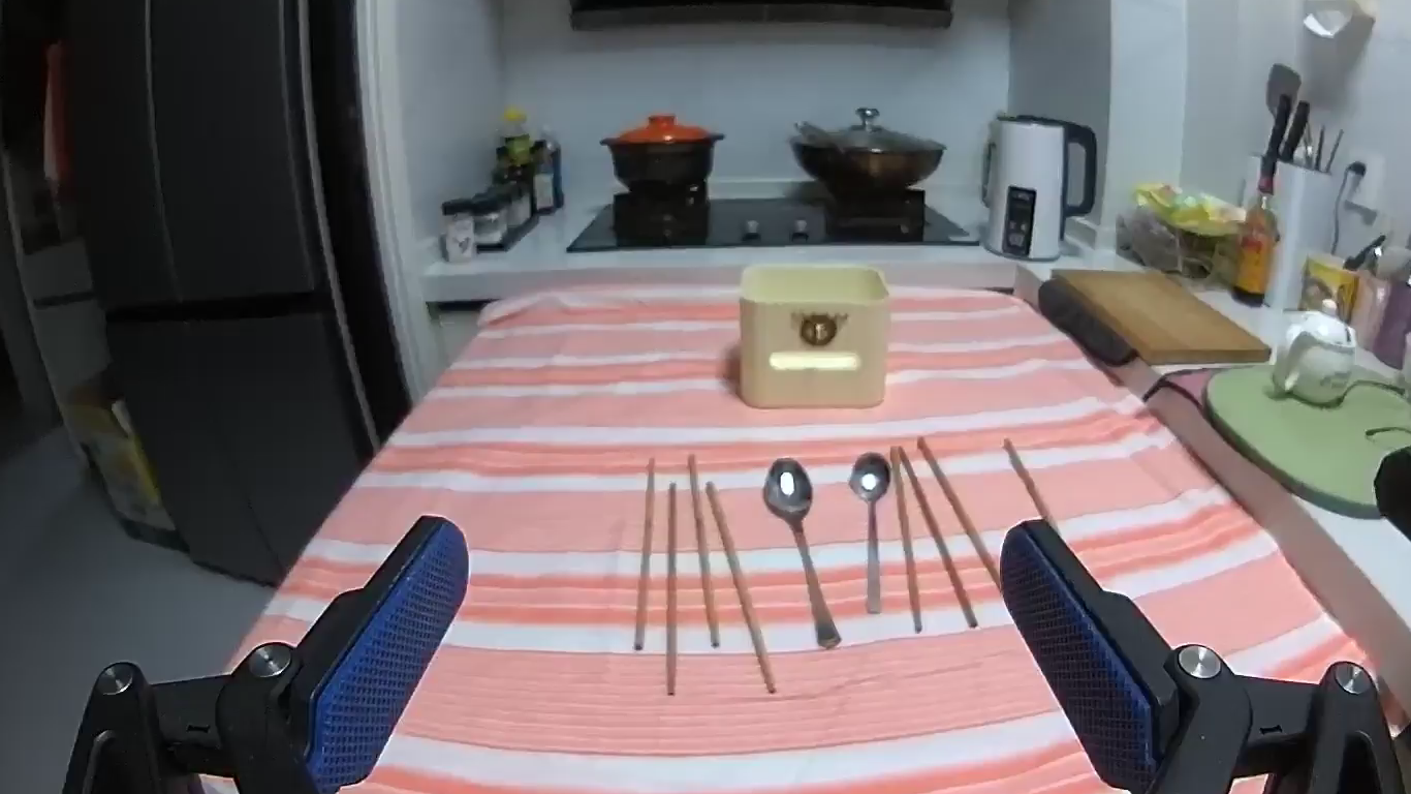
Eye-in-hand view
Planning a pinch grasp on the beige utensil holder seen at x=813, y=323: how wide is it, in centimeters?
For the beige utensil holder seen at x=813, y=323, the width is 16 cm.
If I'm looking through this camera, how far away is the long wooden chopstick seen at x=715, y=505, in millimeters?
The camera is separated from the long wooden chopstick seen at x=715, y=505 by 542 mm.
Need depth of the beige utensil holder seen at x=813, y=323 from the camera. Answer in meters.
From the lens, the beige utensil holder seen at x=813, y=323 is about 0.66 m away.
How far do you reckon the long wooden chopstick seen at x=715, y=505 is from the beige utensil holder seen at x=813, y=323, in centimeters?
The actual distance between the long wooden chopstick seen at x=715, y=505 and the beige utensil holder seen at x=813, y=323 is close to 22 cm.
